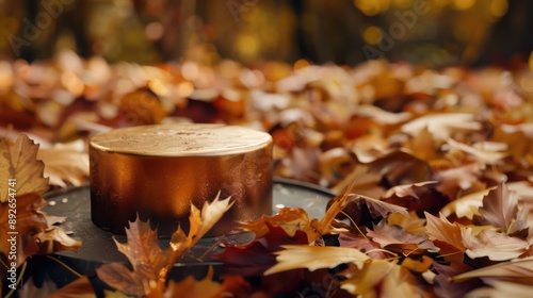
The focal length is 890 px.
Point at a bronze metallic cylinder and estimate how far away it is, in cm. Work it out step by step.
Location: (178, 174)
Endpoints: (91, 180), (270, 169)
Apparent size = sqrt((270 - 91)^2 + (180 - 169)^2) = 179 px
Real size: about 15.0 cm
Depth = focal length * real size / apparent size = 890 * 15.0 / 179 = 74.6 cm
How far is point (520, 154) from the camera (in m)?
1.008
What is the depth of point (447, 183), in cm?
85.4
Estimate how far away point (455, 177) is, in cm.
86.7
